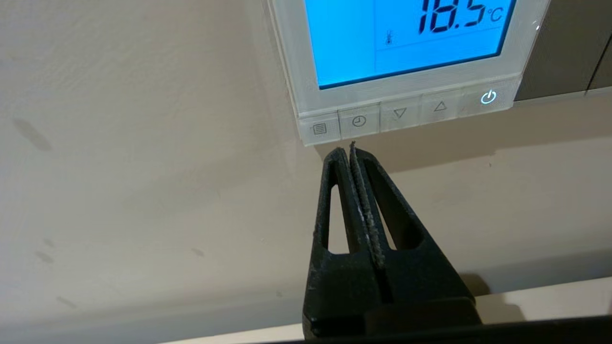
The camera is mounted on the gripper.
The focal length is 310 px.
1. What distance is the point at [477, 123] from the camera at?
0.161 m.
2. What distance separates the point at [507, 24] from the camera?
0.095 m.
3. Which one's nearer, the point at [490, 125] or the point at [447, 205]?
The point at [490, 125].
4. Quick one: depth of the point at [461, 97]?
0.112 m.
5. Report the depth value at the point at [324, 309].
0.068 m.
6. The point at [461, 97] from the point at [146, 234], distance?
0.209 m.
